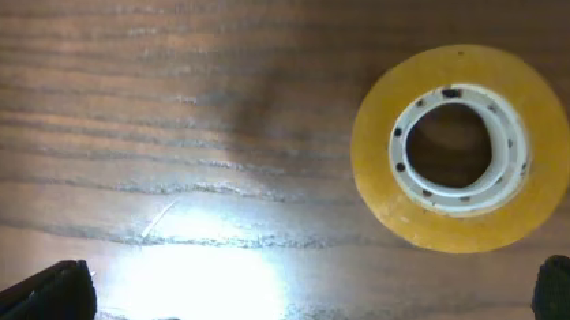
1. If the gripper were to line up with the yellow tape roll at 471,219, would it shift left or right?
Right
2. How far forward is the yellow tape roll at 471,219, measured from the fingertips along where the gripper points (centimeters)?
2.5 cm
